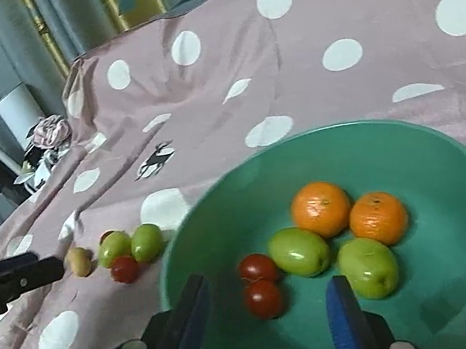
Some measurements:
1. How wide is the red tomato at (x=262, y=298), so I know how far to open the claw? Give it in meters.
The red tomato at (x=262, y=298): about 0.028 meters.
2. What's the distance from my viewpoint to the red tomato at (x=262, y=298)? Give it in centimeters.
It's 23.8 centimeters away.
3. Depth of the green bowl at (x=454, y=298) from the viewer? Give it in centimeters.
I'd estimate 18.8 centimeters.
